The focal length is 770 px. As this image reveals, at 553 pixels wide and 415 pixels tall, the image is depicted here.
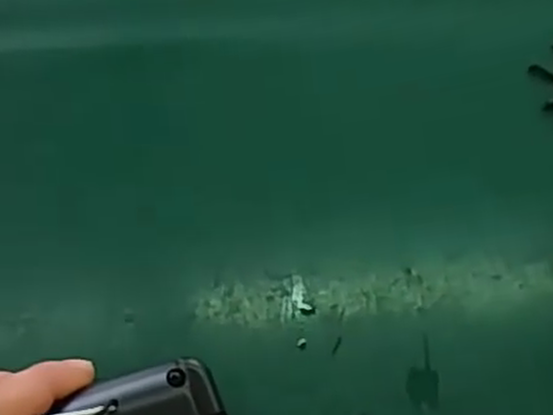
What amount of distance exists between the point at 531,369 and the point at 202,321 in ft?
0.41

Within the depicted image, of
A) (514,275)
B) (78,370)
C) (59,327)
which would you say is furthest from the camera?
(514,275)

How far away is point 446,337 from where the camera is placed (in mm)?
304

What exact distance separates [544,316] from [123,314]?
0.16 m

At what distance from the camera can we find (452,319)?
0.31m

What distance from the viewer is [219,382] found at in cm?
28.5

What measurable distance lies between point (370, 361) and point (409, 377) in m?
0.01

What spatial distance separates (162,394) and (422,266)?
0.395 ft

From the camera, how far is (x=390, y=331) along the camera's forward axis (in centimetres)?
30.3

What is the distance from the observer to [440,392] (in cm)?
29.6

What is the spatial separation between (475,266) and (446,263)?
0.01m

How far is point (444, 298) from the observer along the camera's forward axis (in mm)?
312

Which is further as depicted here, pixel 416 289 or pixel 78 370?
pixel 416 289

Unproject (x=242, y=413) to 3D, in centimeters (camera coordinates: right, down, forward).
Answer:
(-1.3, 7.5, 28.3)

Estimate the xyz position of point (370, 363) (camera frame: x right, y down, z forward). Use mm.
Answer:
(35, 59, 297)

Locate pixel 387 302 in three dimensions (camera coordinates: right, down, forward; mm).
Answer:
(43, 37, 308)

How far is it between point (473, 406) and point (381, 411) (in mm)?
35

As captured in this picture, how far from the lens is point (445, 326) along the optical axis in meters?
0.31

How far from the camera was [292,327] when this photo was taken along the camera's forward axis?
29.9 cm

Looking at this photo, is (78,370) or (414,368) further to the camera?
(414,368)

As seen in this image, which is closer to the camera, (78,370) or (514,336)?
(78,370)

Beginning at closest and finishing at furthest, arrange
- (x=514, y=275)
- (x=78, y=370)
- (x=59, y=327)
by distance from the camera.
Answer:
(x=78, y=370), (x=59, y=327), (x=514, y=275)

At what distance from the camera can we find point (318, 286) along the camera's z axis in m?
0.31
